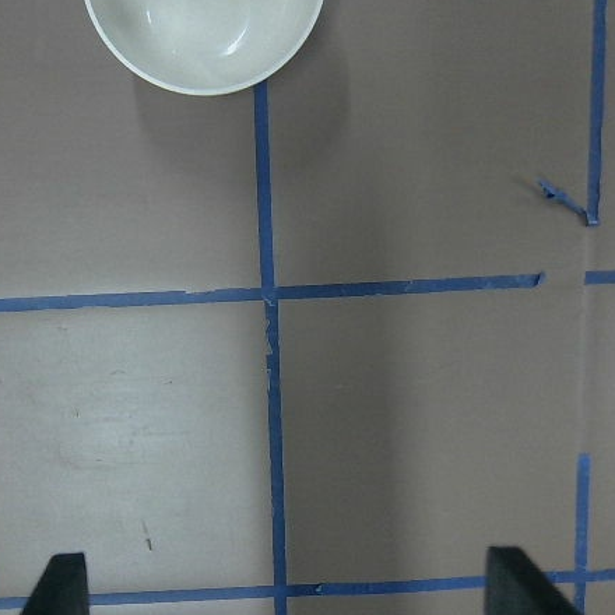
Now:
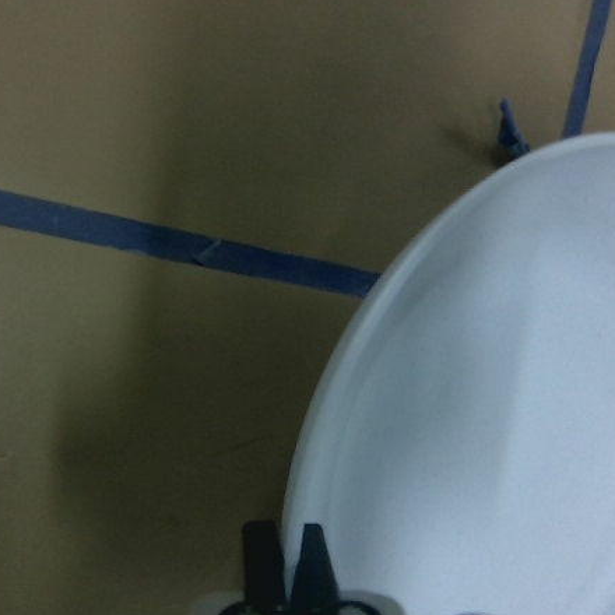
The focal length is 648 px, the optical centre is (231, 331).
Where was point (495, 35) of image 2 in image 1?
[533, 146]
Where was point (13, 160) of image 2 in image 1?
[323, 272]
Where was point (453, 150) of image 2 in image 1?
[522, 207]
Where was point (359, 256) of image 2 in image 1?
[482, 271]
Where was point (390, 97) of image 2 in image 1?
[481, 195]
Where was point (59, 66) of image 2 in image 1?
[333, 232]
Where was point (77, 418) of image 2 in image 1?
[367, 366]
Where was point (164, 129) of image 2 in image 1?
[378, 242]
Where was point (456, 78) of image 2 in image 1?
[515, 174]
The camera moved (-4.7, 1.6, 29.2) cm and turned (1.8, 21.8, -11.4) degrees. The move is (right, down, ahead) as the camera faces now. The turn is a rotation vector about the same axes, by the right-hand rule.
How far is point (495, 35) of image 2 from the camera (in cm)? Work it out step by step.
Match in image 1: (533, 146)
Lens distortion: small
Corrected for the turn = (533, 146) rotated by (-1.8, -21.8, 11.4) degrees = (292, 219)
Parallax in x = 292 - 495 = -203 px
Pixels from centre = 292 - 231 = 61 px
Depth = (focal length * move right - pixels from centre * move ahead) / parallax = (648 * (-4.7) - 61 * 29.2) / (-203) = (-3045.6 - 1781.2) / (-203) = -4826.8 / (-203) = 23.8 cm
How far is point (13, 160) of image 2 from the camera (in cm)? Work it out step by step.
Match in image 1: (323, 272)
Lens distortion: small
Corrected for the turn = (323, 272) rotated by (-1.8, -21.8, 11.4) degrees = (83, 286)
Parallax in y = 286 - 160 = 126 px
Pixels from centre = 286 - 331 = -45 px
Depth = (focal length * move down - pixels from centre * move ahead) / parallax = (648 * 1.6 - (-45) * 29.2) / 126 = (1036.8 - (-1314)) / 126 = 2350.8 / 126 = 18.7 cm
